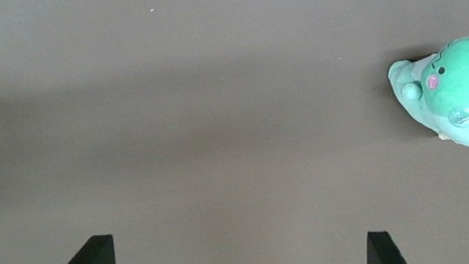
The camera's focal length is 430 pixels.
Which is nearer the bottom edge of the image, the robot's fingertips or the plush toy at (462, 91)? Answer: the robot's fingertips
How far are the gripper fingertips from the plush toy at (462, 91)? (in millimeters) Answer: 366
